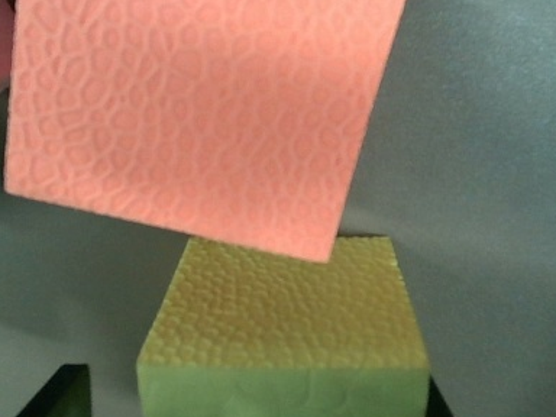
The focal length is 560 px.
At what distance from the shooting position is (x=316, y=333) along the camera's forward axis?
4.86 inches

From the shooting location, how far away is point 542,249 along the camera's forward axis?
16.7 cm

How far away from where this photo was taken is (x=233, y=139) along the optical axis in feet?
0.307

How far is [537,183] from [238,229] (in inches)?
3.97

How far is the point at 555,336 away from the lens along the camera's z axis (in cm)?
17.8

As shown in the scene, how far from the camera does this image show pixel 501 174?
15.8 cm

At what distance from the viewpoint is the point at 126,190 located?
9.8 centimetres

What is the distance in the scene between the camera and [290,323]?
12.7 cm

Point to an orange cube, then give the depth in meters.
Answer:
(203,65), 0.089 meters

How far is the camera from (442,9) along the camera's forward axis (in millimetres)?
142

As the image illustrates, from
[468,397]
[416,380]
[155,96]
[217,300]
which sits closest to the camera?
[155,96]

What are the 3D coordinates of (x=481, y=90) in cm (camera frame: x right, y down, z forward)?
(5.5, -3.2, 15.0)

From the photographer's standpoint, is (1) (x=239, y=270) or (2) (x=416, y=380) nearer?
(2) (x=416, y=380)

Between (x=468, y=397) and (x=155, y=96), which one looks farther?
(x=468, y=397)

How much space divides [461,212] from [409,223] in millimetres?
15

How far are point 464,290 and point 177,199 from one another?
0.358ft

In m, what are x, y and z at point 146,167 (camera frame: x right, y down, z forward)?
(-0.022, -0.007, 0.096)

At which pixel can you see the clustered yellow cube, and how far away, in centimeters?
[277, 313], 13.1 centimeters

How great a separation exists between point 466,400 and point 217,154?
0.140 meters
